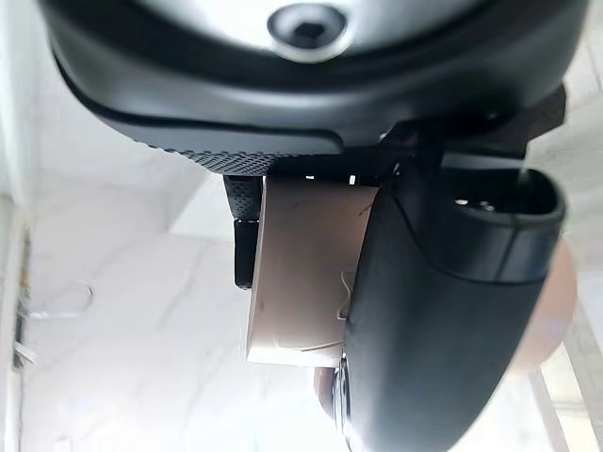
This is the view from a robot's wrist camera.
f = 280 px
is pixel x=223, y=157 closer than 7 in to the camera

Yes.

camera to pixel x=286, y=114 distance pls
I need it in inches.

Approx. 2.0 in.

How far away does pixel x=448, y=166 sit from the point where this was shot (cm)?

Approx. 5.1 cm.

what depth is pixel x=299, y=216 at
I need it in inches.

Approx. 3.7 in.

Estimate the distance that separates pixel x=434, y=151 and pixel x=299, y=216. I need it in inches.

Approx. 2.0 in.

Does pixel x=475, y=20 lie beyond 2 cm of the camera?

Yes.

